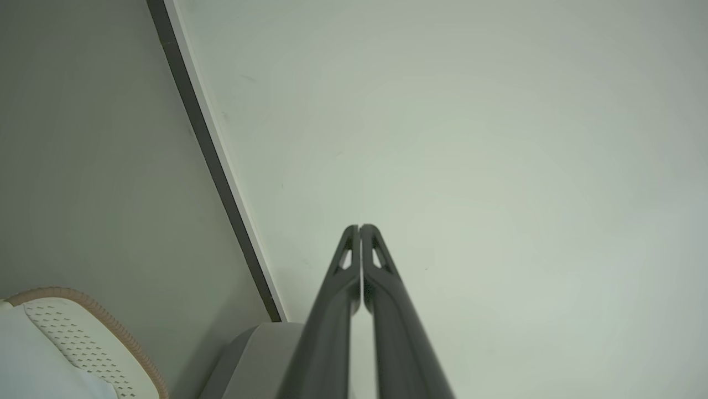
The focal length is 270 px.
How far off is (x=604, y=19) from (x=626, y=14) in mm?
46

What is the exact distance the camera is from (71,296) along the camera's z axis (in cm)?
28.4

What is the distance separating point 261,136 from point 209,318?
1.660ft

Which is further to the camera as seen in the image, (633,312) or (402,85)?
(633,312)

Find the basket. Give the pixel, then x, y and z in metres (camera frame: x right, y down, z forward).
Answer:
(83, 337), at (-0.351, 0.163, 0.326)

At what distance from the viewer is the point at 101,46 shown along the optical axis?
1.549ft

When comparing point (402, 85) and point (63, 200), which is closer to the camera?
point (63, 200)

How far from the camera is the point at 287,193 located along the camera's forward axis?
77.8 cm

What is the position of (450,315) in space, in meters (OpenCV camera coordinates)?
(0.340, 0.370, 0.952)

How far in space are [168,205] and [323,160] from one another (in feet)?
1.262

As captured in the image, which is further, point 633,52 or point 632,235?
point 632,235

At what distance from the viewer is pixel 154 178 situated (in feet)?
1.892

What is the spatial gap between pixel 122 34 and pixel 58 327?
0.555 meters

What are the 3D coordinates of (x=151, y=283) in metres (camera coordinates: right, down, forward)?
(-0.424, 0.150, 0.546)

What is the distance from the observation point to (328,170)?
2.418ft

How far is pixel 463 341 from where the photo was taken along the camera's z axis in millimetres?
1009

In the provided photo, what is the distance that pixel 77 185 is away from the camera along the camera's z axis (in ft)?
1.384

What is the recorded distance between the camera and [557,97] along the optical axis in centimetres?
60.8
